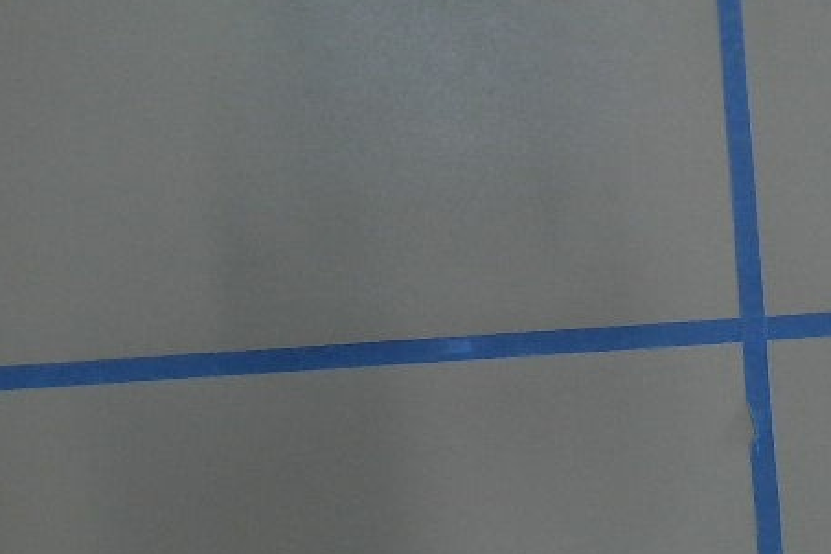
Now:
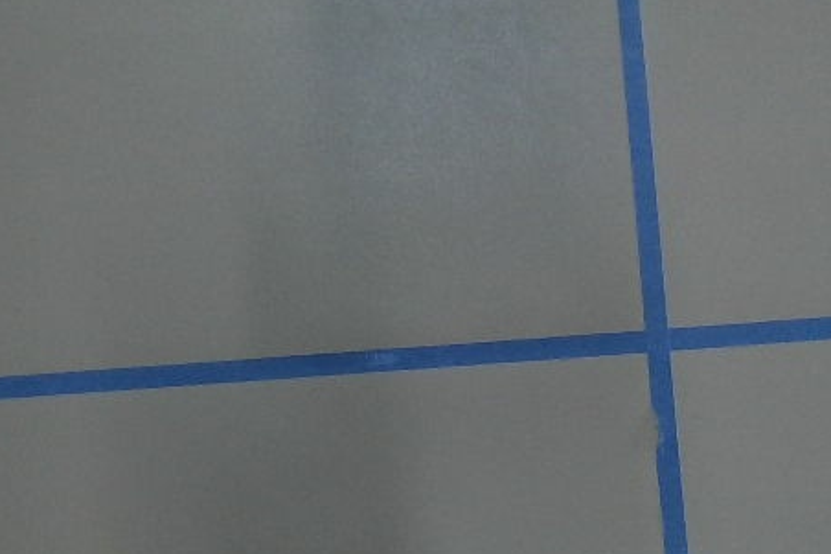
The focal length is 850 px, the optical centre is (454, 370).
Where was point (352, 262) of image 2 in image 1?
[425, 241]
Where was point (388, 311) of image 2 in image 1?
[464, 296]
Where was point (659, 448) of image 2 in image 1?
[753, 444]
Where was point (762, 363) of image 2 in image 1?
out of view
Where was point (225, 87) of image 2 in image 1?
[287, 50]
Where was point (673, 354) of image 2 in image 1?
[771, 343]
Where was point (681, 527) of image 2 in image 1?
[776, 528]
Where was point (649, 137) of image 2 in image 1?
[747, 107]
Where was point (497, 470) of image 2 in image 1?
[580, 466]
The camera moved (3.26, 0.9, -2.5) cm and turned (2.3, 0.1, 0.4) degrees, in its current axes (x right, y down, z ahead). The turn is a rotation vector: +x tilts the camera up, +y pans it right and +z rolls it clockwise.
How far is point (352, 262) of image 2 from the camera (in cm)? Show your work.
In image 1: (425, 241)
Lens distortion: small
With the camera's turn undone = (425, 241) rotated by (-2.3, -0.1, -0.4) degrees = (423, 276)
Disparity in x = 423 - 352 = 71 px
Pixels from centre = 423 - 454 = -31 px
Depth = (focal length · move right - pixels from centre · move ahead) / disparity = (850 · 3.26 - (-31) · (-2.5)) / 71 = (2771 - 77.5) / 71 = 2693.5 / 71 = 37.9 cm
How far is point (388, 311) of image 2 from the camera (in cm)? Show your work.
In image 1: (464, 296)
Lens distortion: small
With the camera's turn undone = (464, 296) rotated by (-2.3, -0.1, -0.4) degrees = (462, 330)
Disparity in x = 462 - 388 = 74 px
Pixels from centre = 462 - 454 = 8 px
Depth = (focal length · move right - pixels from centre · move ahead) / disparity = (850 · 3.26 - 8 · (-2.5)) / 74 = (2771 - (-20)) / 74 = 2791 / 74 = 37.7 cm
